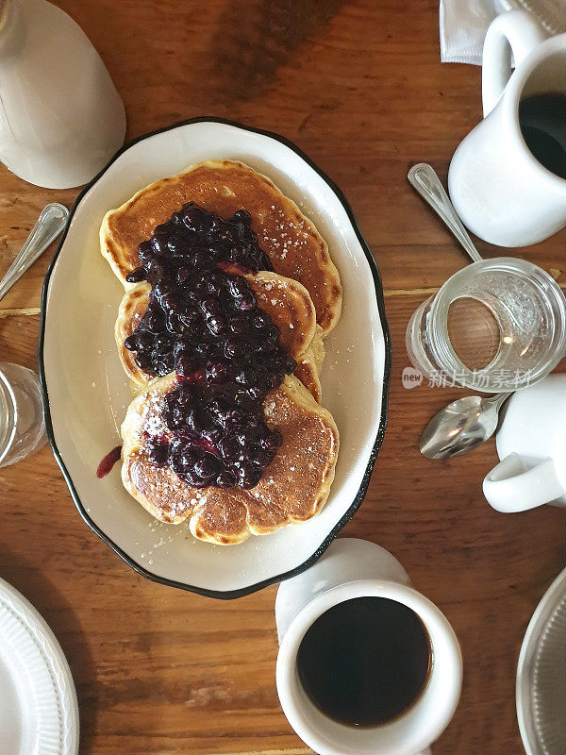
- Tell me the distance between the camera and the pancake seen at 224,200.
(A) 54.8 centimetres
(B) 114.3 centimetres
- (A)
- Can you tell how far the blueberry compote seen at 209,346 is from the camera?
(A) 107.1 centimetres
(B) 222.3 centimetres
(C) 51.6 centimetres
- (C)
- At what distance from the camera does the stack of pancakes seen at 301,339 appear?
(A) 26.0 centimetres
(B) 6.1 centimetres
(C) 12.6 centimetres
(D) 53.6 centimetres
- (D)
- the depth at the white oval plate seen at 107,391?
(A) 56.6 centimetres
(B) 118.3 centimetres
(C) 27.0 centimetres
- (A)
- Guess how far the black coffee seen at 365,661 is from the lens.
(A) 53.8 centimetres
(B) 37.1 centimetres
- (A)
